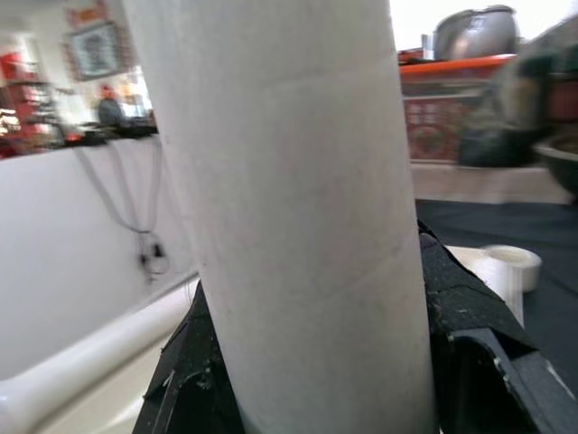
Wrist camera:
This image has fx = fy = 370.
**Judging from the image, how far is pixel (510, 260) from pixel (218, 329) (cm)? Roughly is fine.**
My estimate is 43 centimetres.

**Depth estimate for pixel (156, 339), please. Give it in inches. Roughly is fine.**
14 inches or so.

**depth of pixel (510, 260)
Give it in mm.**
I'd estimate 408 millimetres.

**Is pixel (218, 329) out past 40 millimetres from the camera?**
yep

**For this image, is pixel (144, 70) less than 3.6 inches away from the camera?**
yep

